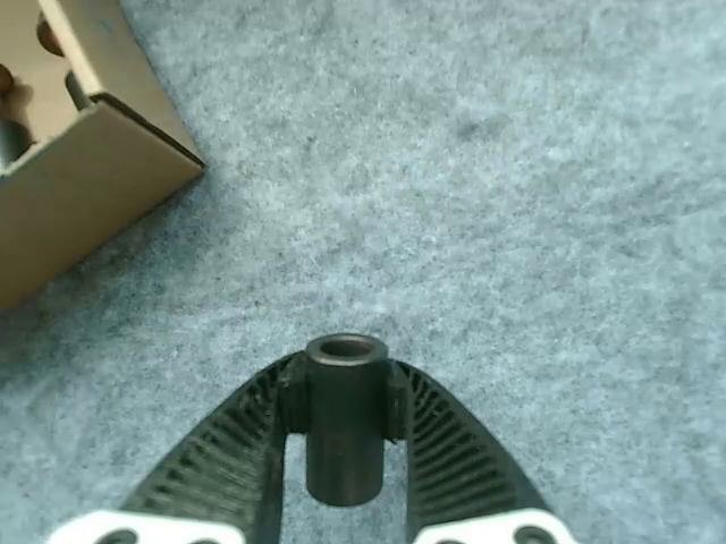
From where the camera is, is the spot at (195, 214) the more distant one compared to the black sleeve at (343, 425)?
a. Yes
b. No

a.

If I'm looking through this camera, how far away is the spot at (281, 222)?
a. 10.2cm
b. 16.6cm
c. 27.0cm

b.

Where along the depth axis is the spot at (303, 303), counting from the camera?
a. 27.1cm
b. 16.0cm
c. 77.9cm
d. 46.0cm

b.

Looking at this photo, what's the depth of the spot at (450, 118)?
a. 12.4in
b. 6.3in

b.

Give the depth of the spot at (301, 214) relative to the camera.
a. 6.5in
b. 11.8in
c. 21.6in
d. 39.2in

a.

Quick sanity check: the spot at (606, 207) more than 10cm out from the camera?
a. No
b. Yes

b.

